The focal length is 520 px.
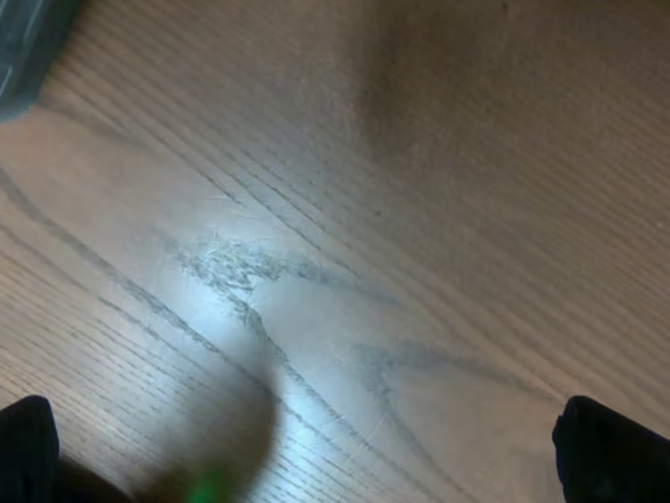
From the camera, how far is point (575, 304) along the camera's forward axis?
10.37 inches

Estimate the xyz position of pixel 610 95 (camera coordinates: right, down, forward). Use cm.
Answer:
(12.3, -7.1, 24.0)

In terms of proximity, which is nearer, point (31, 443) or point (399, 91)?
point (31, 443)

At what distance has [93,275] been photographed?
0.267 m

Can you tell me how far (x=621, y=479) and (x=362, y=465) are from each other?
0.227 meters

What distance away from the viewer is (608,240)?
255 mm

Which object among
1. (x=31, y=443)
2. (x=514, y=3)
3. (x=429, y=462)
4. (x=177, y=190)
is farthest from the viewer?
(x=429, y=462)

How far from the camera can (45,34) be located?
0.711 feet

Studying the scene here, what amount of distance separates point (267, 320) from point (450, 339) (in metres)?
0.095

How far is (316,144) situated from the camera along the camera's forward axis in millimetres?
248

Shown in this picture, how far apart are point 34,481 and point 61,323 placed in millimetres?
212

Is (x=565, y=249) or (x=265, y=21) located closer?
(x=265, y=21)

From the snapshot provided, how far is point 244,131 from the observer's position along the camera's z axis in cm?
24.8

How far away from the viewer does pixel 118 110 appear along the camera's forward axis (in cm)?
24.7

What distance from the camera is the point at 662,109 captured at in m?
0.241

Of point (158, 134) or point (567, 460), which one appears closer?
point (567, 460)

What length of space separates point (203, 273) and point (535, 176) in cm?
16.9

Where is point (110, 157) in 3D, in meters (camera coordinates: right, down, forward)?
(-0.113, -0.047, 0.253)

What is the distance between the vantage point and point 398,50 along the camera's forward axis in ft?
0.779

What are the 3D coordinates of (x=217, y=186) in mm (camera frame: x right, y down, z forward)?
(-59, -33, 254)

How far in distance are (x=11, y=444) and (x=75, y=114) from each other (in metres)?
0.211

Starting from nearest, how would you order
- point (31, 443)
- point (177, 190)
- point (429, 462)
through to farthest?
point (31, 443), point (177, 190), point (429, 462)
